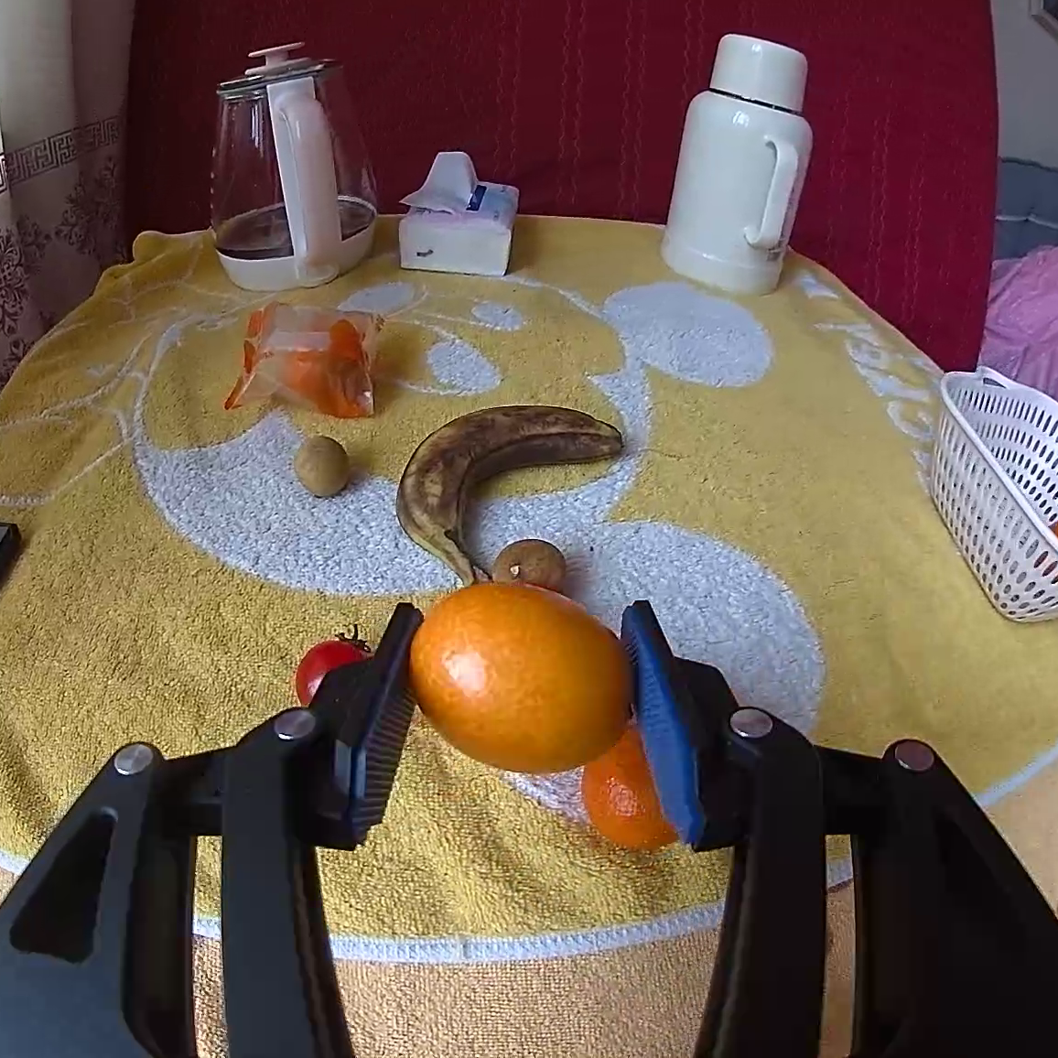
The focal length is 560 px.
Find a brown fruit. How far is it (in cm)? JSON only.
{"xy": [529, 565], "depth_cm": 20.9}
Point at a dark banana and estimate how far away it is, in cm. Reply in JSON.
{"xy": [492, 455], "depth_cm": 25.8}
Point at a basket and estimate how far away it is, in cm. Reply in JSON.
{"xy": [987, 455], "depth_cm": 20.0}
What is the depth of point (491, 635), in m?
0.094
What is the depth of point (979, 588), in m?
0.230
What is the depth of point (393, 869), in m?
0.136
